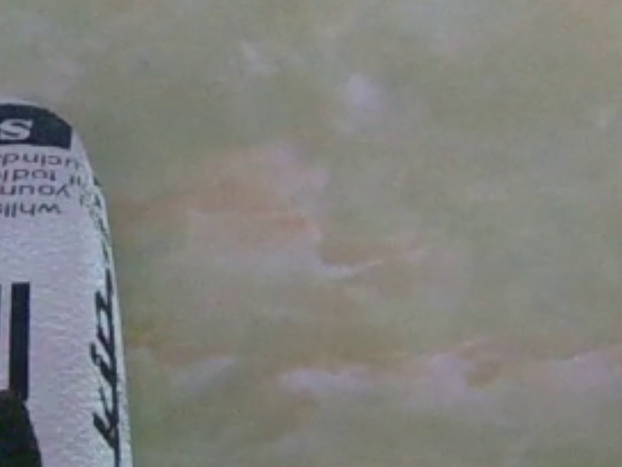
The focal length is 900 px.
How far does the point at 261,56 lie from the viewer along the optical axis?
0.225 metres

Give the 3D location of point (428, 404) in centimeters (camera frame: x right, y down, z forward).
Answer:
(2.2, 3.1, 16.8)

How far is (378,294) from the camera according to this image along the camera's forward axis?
7.18 inches

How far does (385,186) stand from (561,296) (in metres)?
0.046

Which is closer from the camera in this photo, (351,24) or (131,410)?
(131,410)

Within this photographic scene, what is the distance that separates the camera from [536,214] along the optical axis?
186 mm

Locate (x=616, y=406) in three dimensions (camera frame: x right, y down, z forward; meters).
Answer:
(0.055, 0.031, 0.160)

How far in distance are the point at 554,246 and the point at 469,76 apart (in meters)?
0.051

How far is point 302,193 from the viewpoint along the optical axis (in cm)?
19.9

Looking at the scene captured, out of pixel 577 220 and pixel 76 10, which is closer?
pixel 577 220

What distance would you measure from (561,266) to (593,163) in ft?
0.090

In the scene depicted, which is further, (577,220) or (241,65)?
(241,65)

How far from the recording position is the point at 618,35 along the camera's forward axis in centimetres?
21.0

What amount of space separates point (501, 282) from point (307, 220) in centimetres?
4.4

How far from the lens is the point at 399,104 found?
209 mm

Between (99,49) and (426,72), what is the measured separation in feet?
0.277

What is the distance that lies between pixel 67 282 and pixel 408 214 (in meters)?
0.069

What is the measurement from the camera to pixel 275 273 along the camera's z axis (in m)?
0.189

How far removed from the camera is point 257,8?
236 mm

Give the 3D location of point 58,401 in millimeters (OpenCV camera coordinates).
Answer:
(-37, 25, 148)

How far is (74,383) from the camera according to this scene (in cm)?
15.2
